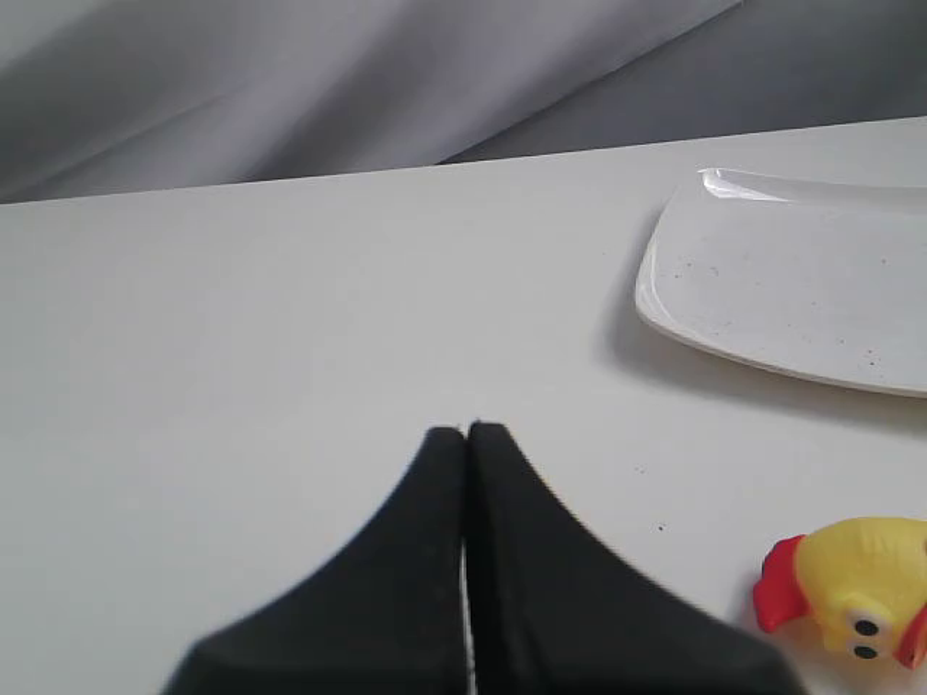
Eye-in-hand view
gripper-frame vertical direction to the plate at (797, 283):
down
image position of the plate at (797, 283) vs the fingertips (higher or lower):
higher
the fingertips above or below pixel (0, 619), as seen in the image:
above
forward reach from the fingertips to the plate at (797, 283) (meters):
0.32
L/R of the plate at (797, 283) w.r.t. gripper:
right
